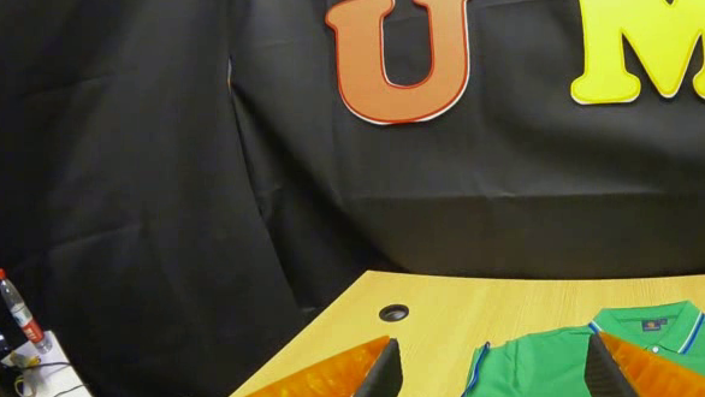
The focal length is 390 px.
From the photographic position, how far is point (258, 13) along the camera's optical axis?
71.7 centimetres

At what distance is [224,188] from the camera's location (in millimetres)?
772

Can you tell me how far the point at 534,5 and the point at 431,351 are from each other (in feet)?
2.022

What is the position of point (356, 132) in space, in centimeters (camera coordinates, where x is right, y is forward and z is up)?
(0.4, 71.3, 13.6)

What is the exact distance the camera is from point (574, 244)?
55.2 cm

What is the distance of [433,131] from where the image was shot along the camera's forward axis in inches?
24.87

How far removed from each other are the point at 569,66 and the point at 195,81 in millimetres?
700

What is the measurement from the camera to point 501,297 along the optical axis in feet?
1.914

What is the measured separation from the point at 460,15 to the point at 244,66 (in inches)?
17.64

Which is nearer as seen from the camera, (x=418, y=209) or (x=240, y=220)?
(x=418, y=209)

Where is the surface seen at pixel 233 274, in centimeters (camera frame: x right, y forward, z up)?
(-26.5, 78.9, -17.7)

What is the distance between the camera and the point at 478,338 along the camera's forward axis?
501mm

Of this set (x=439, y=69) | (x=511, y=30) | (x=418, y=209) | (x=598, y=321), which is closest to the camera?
(x=598, y=321)

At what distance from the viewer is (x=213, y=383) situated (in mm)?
758

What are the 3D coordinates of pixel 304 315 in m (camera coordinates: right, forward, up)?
(-0.133, 0.901, -0.314)

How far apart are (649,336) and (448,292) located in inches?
13.73

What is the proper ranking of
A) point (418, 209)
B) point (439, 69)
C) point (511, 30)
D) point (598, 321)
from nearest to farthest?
1. point (598, 321)
2. point (511, 30)
3. point (439, 69)
4. point (418, 209)

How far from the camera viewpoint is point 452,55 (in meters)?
0.580

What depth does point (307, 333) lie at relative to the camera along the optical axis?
0.614 m

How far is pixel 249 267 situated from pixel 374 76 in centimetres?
50.4

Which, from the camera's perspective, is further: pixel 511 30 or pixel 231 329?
pixel 231 329

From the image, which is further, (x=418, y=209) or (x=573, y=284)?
(x=418, y=209)

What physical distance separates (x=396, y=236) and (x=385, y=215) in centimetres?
5.0
